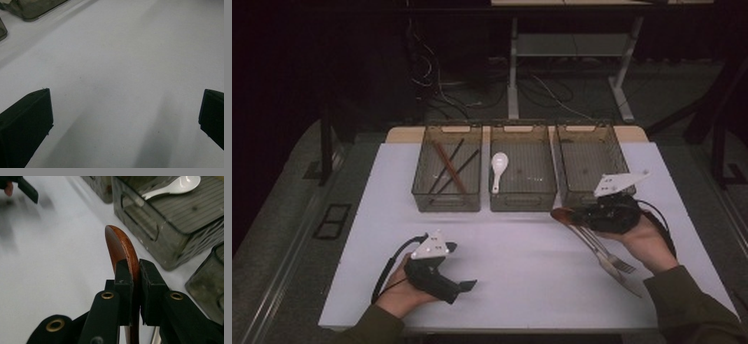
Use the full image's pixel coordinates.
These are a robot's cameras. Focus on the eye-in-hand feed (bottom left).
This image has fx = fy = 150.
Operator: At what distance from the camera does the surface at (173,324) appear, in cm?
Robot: The camera is 5.6 cm from the surface at (173,324).
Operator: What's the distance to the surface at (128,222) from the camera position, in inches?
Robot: Approximately 9.3 in.
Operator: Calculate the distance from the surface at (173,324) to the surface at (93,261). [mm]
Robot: Around 178 mm, point to point.
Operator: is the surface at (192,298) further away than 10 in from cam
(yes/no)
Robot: No
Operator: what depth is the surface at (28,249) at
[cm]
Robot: It's roughly 24.8 cm from the lens.
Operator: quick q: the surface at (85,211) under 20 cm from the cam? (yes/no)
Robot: No
